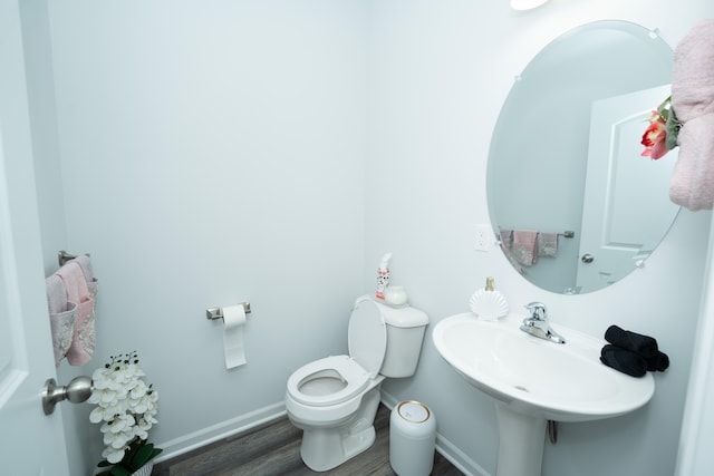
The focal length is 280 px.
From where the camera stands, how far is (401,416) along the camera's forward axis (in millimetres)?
1343

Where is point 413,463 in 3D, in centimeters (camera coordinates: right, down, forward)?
(26, 104, 131)

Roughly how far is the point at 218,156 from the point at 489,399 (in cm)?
173

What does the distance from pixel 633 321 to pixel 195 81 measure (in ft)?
6.46

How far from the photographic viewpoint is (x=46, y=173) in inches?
39.5

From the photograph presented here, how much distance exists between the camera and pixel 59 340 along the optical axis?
0.78 m

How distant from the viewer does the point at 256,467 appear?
1.42 m

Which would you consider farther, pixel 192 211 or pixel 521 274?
pixel 192 211

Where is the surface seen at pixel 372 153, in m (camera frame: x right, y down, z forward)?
(0.10, -0.56, 1.88)

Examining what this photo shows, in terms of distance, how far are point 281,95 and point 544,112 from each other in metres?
1.28

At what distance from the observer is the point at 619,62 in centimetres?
90

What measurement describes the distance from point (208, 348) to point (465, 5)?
2087mm

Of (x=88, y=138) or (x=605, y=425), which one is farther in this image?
(x=88, y=138)

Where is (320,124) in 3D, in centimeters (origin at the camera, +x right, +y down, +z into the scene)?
(-22, -69, 173)

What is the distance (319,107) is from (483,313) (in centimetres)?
143

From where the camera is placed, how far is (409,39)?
1.54 metres

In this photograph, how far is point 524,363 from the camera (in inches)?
40.4

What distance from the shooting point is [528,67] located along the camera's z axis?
109cm

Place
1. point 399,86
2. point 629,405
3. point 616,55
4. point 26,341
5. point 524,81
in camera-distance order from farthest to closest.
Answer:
1. point 399,86
2. point 524,81
3. point 616,55
4. point 629,405
5. point 26,341

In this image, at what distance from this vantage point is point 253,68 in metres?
1.49

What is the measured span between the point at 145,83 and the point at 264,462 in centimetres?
190

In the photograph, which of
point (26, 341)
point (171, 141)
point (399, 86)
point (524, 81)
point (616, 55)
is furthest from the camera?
point (399, 86)

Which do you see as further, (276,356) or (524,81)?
(276,356)
